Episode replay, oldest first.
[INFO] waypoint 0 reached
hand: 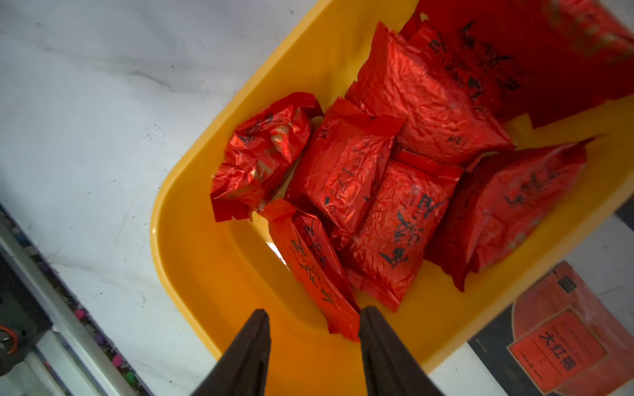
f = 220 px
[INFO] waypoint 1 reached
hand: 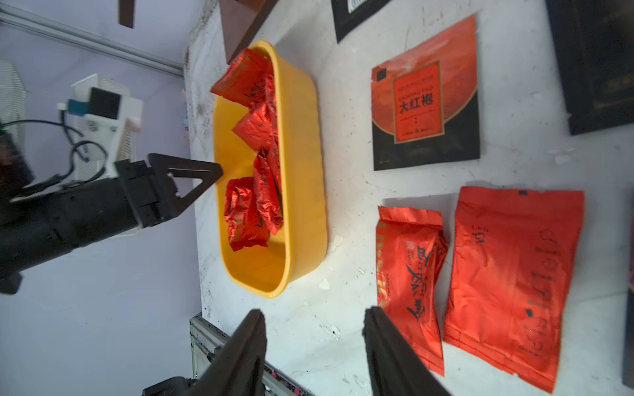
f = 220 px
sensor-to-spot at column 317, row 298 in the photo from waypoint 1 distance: 26.3 cm
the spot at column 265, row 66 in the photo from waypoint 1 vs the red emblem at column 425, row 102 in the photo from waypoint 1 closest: the red emblem at column 425, row 102 in the photo from waypoint 1
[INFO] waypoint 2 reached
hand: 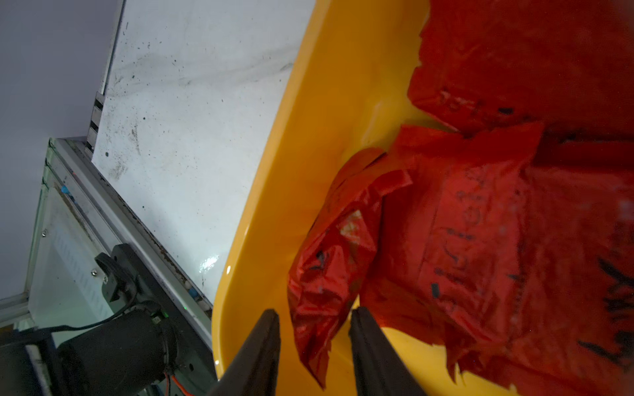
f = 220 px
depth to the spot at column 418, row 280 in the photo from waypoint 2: 8.6 cm
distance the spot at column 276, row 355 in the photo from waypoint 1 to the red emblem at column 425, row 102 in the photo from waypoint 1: 35.9 cm
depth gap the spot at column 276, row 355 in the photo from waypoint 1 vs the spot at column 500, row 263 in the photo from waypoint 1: 20.1 cm
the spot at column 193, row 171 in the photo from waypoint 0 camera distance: 13.0 cm
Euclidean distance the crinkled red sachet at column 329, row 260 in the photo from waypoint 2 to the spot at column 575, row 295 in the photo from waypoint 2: 8.3 cm
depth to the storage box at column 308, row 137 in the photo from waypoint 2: 9.3 cm
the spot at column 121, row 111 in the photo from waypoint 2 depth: 24.4 cm
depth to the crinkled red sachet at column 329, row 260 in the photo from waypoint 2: 8.7 cm
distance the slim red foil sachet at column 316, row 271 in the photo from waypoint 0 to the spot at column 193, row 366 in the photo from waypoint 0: 15.9 cm
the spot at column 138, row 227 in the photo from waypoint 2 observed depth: 24.6 cm
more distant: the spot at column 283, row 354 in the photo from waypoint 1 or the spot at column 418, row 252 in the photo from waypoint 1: the spot at column 283, row 354 in the photo from waypoint 1
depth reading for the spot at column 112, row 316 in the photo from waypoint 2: 21.1 cm
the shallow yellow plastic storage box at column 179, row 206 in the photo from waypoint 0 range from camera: 13.5 cm
